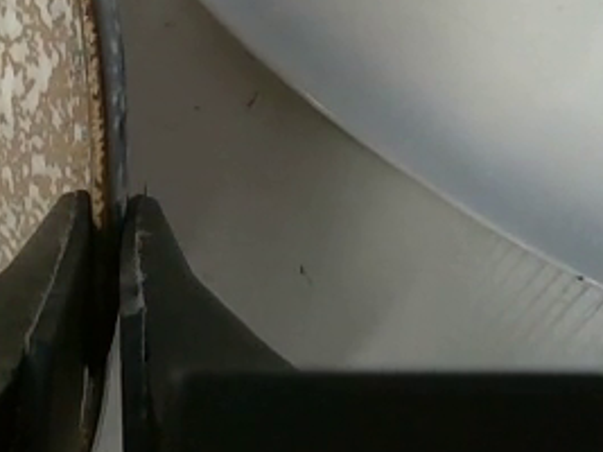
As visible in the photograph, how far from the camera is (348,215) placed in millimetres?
276

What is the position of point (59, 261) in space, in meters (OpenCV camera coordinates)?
(-0.030, 0.004, 0.108)

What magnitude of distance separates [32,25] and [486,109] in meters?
0.137

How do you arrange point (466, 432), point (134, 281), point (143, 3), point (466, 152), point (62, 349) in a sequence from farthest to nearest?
point (143, 3)
point (466, 152)
point (134, 281)
point (62, 349)
point (466, 432)

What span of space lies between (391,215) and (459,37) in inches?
2.20

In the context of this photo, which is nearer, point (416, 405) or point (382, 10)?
point (416, 405)

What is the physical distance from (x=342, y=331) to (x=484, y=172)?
0.229 ft

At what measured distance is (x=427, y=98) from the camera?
0.252 meters

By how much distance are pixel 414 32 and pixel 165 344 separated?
0.619 ft

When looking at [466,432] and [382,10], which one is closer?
[466,432]

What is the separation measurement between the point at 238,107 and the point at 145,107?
0.031 m

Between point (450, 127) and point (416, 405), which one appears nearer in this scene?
point (416, 405)

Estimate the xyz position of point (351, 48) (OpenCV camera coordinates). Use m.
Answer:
(0.014, -0.050, 0.252)

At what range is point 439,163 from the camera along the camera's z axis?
239 millimetres

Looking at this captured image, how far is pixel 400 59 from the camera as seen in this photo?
0.835ft

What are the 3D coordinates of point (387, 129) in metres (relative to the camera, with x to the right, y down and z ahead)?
(0.022, -0.026, 0.240)

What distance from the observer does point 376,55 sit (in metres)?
0.253

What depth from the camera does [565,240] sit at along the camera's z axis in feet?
0.777

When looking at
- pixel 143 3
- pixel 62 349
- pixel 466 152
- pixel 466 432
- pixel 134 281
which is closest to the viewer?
pixel 466 432

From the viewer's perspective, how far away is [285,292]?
28.3cm

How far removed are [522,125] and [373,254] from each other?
0.058 m

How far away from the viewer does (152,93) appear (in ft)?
0.927

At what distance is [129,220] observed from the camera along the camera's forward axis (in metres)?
0.127
